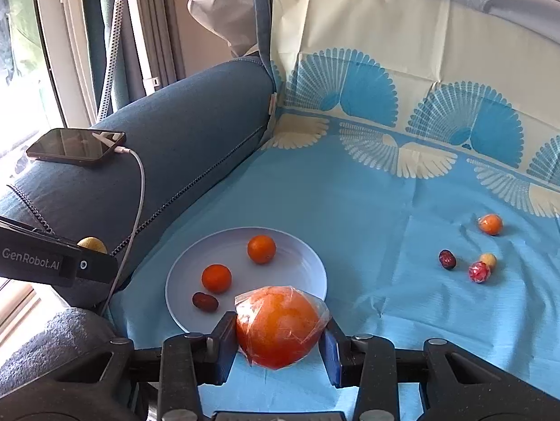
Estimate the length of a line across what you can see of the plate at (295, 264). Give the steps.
True span ≈ 20.1 cm
Edges: (165, 296), (315, 252)
Apparent span = √((315 - 165)² + (296 - 252)²) = 156 px
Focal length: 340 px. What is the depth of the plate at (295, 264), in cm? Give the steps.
Distance = focal length × true span / apparent span = 340 × 20.1 / 156 = 43.8 cm
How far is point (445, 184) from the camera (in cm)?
59.4
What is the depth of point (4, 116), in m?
1.346
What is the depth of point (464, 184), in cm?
59.1
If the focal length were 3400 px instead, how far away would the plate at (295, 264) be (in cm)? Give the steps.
Distance = focal length × true span / apparent span = 3400 × 20.1 / 156 = 438.1 cm
